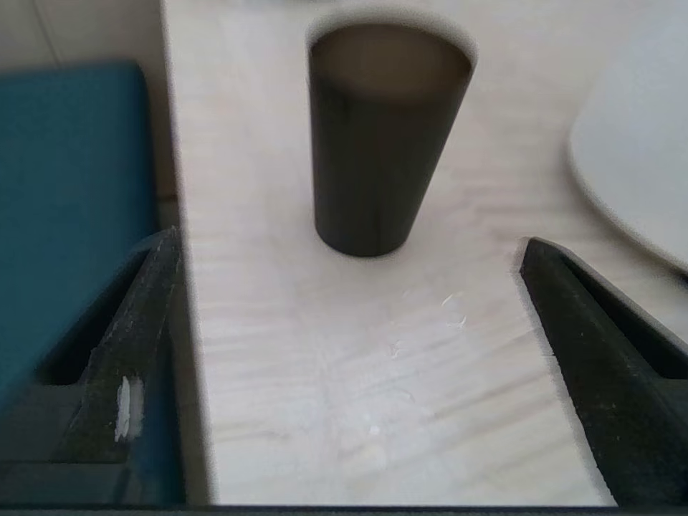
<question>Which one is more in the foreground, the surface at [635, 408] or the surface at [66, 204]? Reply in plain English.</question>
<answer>Looks like the surface at [635, 408].</answer>
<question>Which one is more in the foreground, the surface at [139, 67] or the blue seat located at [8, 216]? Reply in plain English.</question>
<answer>Looks like the blue seat located at [8, 216].</answer>
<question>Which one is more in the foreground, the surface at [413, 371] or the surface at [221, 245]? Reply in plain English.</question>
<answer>Looks like the surface at [413, 371].</answer>
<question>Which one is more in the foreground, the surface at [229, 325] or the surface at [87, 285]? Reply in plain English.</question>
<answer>Looks like the surface at [229, 325].</answer>
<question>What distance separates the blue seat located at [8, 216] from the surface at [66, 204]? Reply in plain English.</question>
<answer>Just about 8.4 centimeters.</answer>
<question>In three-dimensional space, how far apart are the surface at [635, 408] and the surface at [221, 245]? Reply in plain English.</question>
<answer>roughly 23.4 centimeters</answer>
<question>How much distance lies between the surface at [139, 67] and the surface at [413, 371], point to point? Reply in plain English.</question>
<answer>About 106.6 centimeters.</answer>
